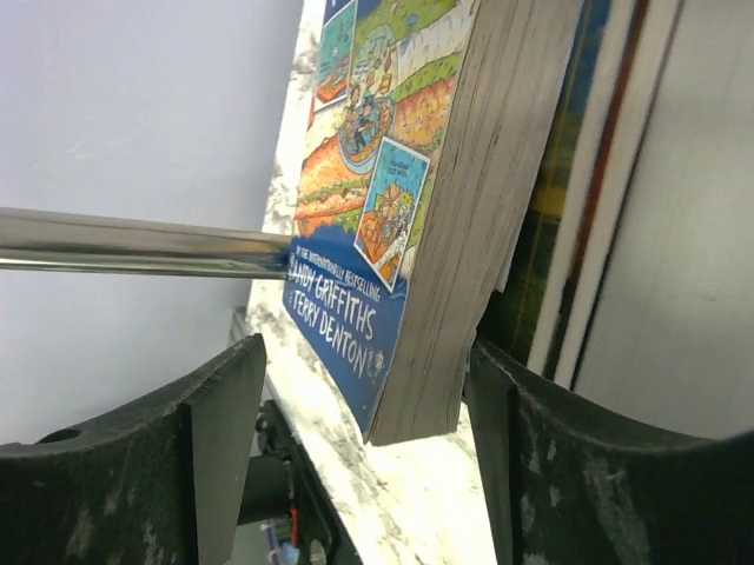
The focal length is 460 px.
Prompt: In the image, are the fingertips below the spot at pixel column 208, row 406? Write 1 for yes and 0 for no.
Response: 0.

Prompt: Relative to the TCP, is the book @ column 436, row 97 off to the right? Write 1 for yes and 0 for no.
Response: 1

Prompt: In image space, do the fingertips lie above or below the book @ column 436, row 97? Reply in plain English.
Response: In the photo, the fingertips are below the book @ column 436, row 97.

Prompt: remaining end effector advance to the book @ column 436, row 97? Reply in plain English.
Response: For the fingertips to be even with the book @ column 436, row 97, the arm must advance 3.4 cm.

